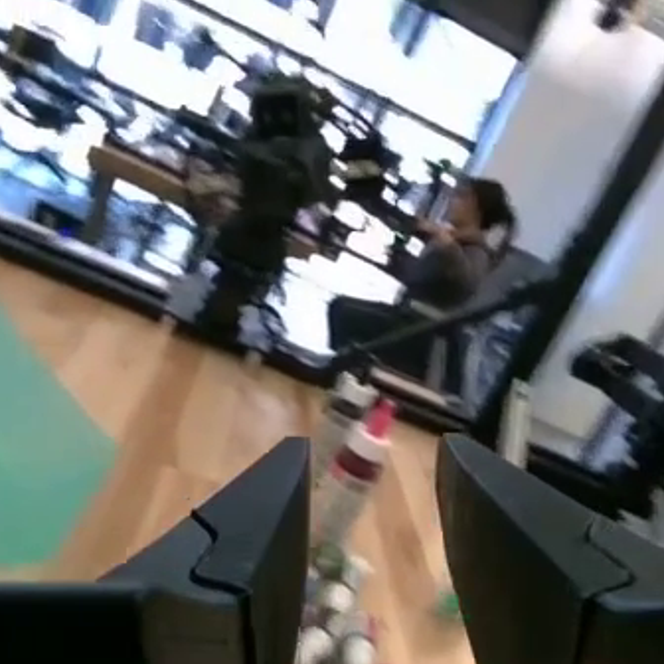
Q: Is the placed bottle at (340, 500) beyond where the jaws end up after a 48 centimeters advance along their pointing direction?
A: no
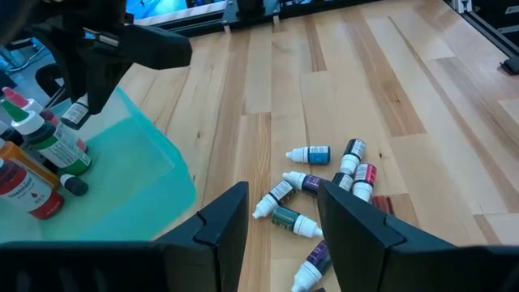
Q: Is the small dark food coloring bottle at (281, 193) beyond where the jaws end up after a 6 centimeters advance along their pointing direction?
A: yes
